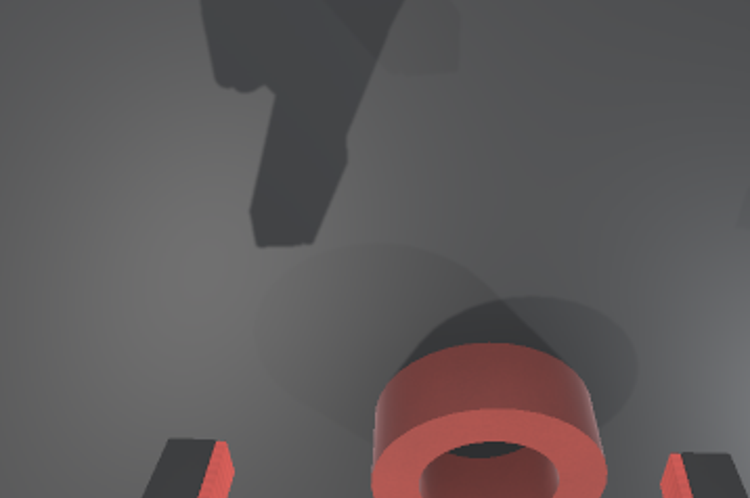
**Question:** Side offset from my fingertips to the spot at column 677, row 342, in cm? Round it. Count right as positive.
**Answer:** 5

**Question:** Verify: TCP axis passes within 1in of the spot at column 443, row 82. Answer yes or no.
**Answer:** No

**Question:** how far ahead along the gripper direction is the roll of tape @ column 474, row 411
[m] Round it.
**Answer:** 0.02

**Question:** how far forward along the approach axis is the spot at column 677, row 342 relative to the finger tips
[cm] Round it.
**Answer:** 4

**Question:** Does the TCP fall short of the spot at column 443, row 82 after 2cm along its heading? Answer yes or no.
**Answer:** Yes

